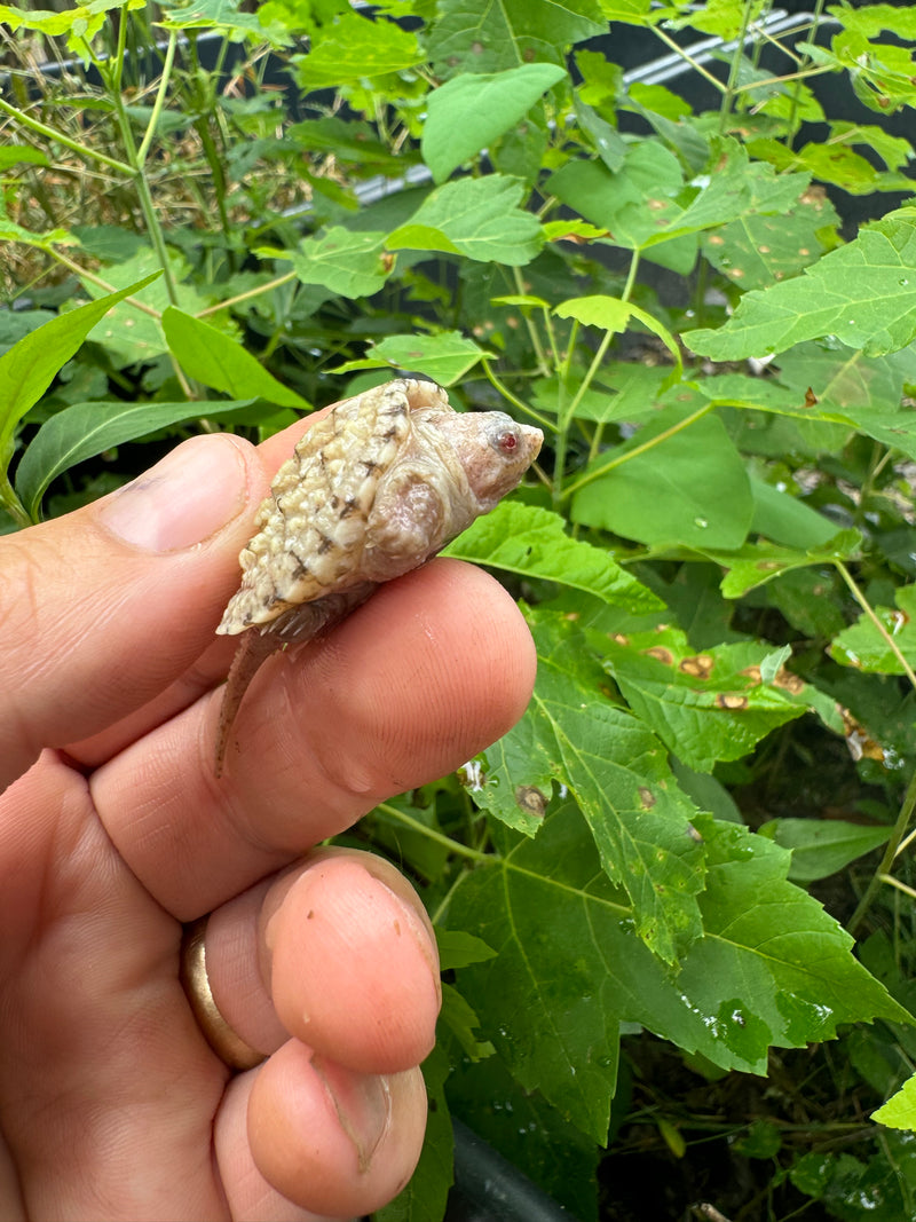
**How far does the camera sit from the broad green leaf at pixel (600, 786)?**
about 19.7 centimeters

